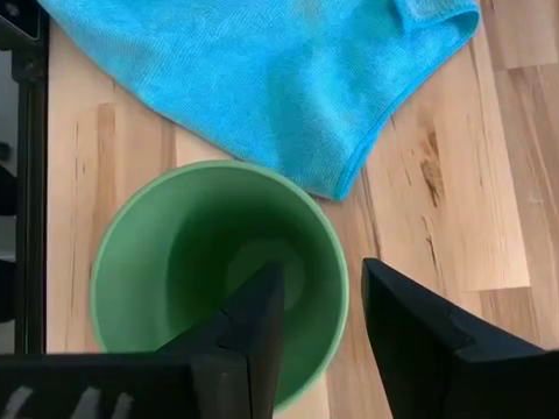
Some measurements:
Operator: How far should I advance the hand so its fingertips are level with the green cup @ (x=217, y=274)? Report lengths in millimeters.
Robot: 101
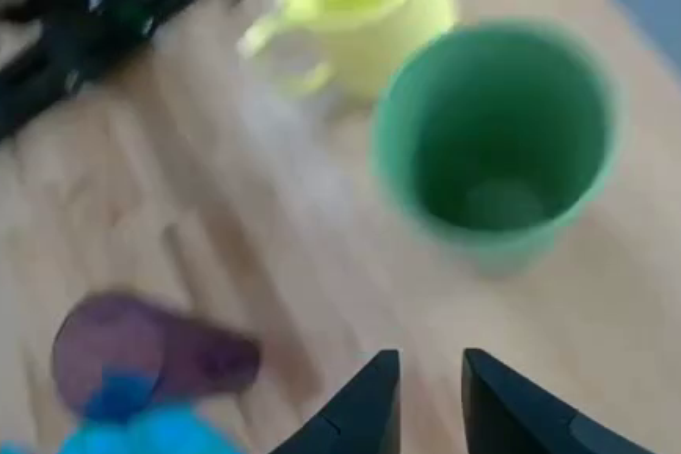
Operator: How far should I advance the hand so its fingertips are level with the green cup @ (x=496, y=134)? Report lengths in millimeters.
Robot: 166
